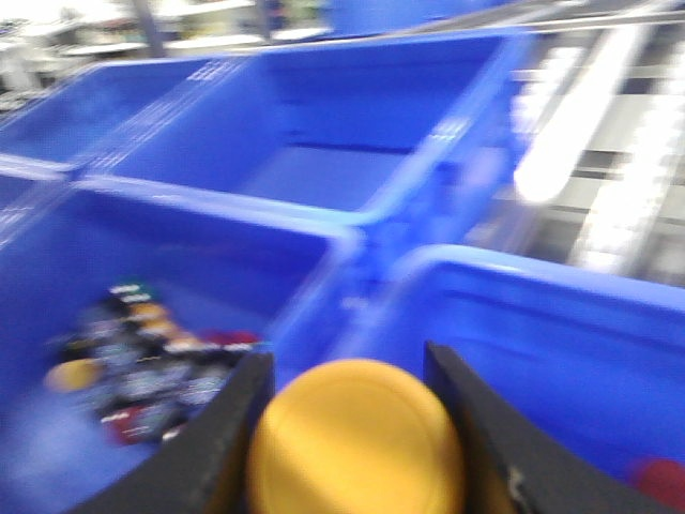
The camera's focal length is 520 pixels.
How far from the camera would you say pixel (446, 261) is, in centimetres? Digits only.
33.0
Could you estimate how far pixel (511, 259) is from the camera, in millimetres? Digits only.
313
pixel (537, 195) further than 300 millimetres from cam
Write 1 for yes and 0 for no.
1
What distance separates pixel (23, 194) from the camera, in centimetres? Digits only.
67.2
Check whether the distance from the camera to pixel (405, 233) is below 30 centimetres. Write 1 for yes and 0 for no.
0
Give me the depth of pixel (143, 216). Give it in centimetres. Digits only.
56.6
